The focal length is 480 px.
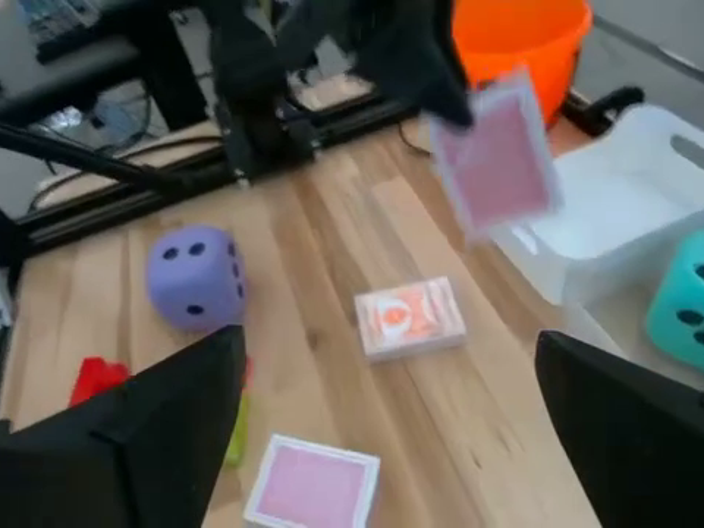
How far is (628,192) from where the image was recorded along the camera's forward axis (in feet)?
1.64

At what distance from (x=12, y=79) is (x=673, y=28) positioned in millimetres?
2671

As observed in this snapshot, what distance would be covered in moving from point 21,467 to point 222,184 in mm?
635

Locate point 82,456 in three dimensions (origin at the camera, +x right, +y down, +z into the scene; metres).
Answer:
(-0.030, 0.021, 0.052)

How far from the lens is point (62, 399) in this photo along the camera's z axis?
1.540ft

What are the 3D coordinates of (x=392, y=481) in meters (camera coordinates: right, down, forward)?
(0.031, 0.168, 0.367)

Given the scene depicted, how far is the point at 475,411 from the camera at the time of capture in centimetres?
39.2

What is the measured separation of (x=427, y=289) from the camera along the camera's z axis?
0.46 metres

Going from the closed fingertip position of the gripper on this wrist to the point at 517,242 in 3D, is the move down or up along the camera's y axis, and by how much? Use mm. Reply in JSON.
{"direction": "up", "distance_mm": 39}

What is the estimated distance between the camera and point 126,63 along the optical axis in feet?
2.85

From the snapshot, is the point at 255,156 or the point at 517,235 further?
the point at 255,156

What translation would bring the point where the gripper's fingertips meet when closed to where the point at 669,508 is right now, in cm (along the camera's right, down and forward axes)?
(3.7, 1.7, -4.0)

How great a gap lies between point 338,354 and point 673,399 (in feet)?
1.27

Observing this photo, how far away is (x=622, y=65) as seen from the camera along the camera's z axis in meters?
2.15

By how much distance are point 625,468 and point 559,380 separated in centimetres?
2.2

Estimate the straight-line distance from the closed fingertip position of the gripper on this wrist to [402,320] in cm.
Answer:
33.3

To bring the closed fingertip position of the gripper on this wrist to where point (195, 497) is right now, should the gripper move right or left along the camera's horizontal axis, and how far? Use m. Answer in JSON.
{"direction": "left", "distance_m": 0.036}

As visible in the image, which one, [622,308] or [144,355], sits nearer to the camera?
[622,308]

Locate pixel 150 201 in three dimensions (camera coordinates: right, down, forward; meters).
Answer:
(-0.270, -0.083, 0.632)

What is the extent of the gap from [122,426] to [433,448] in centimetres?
35.4

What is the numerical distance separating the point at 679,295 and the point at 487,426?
17.0 centimetres

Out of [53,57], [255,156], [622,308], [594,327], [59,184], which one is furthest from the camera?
[53,57]

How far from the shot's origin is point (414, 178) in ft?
1.95

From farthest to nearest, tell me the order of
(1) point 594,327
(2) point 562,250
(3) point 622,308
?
1. (3) point 622,308
2. (2) point 562,250
3. (1) point 594,327

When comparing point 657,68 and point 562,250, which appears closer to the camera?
point 562,250

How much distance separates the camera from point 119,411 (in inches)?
2.57

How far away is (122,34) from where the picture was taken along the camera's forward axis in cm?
90.0
